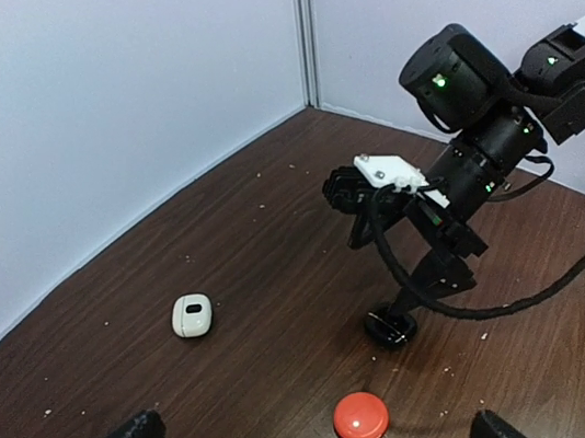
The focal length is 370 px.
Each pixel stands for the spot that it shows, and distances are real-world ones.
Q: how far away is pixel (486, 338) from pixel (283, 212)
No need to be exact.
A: 329 millimeters
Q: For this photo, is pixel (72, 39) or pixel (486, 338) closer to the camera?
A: Pixel (486, 338)
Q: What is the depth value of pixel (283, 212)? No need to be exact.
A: 543 millimeters
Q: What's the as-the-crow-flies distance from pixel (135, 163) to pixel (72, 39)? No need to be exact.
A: 226 millimeters
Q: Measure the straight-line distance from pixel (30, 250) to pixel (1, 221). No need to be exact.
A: 66 millimeters
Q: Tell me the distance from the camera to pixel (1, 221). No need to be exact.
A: 408 millimeters
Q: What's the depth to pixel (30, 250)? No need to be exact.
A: 455 millimeters
